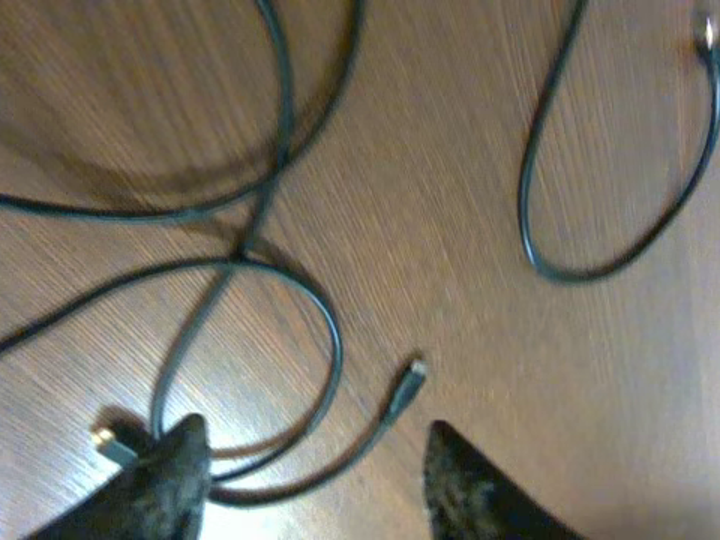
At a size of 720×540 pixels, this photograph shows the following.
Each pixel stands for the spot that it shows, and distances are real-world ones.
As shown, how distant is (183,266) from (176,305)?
20 millimetres

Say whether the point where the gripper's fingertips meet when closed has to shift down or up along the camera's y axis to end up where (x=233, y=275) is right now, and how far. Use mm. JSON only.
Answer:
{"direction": "up", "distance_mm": 31}

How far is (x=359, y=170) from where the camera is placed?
23.9cm

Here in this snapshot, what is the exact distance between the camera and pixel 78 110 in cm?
17.7

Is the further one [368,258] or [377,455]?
[377,455]

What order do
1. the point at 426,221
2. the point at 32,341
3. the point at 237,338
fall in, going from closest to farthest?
the point at 32,341
the point at 237,338
the point at 426,221

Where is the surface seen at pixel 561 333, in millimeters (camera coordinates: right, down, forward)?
(143, 46, 358)

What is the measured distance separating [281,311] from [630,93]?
24.4cm

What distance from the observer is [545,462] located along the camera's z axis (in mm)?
412

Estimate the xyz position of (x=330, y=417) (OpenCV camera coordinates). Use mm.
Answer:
(-18, 88, 290)

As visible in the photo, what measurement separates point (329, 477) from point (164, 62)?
252 millimetres

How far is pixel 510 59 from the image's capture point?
25.5cm

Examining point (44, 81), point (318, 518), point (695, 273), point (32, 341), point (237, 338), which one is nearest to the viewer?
point (44, 81)

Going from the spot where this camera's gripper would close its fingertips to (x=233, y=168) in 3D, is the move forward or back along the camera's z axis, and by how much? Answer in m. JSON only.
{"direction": "forward", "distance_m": 0.116}

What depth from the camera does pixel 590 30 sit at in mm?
271

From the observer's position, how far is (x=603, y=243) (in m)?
0.342

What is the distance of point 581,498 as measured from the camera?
46.3 centimetres

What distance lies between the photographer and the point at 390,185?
0.820ft

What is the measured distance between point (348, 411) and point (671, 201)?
10.64 inches

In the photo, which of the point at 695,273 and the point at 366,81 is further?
the point at 695,273

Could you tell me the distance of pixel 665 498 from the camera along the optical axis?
1.791 ft

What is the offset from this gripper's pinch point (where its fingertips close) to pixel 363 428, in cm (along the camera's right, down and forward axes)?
(0.9, 6.5, 21.0)

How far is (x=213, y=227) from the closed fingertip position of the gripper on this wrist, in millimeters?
145

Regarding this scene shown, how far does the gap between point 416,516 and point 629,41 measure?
1.117ft

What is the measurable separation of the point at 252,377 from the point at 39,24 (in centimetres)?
17.9

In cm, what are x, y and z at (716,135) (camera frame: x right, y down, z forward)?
(24.4, -9.2, 34.9)

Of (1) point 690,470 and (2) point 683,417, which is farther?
(1) point 690,470
